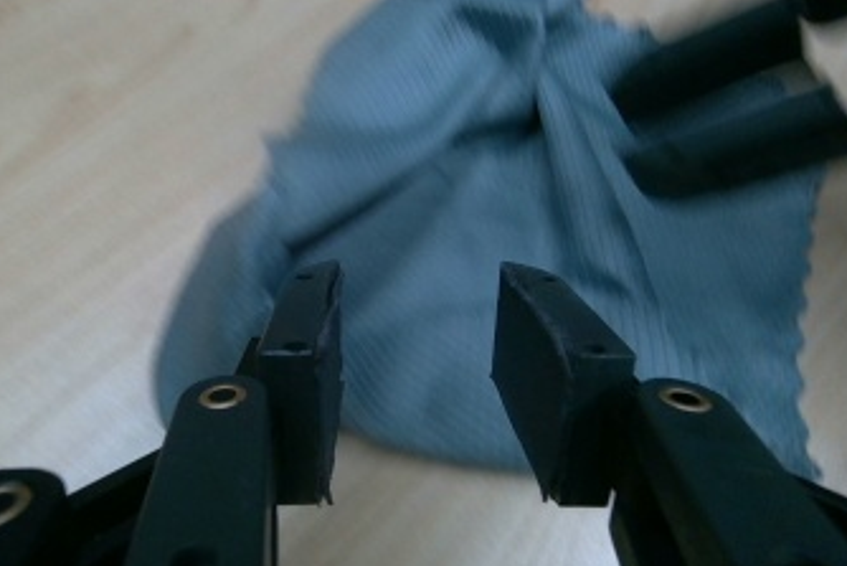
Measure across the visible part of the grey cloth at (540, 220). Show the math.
Actual span ~ 19.0 cm
Endpoints: (233, 212), (808, 227)
Span in the image = sqrt((808 - 233)**2 + (227 - 212)**2) = 575 px
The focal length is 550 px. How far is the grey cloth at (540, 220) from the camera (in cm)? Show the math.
Depth = focal length * actual span / span in the image = 550 * 19.0 / 575 = 18.2 cm
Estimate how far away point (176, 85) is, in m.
0.204
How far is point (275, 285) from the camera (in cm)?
16.3
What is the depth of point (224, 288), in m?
0.162
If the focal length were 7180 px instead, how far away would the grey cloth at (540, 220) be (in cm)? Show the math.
Depth = focal length * actual span / span in the image = 7180 * 19.0 / 575 = 237.3 cm
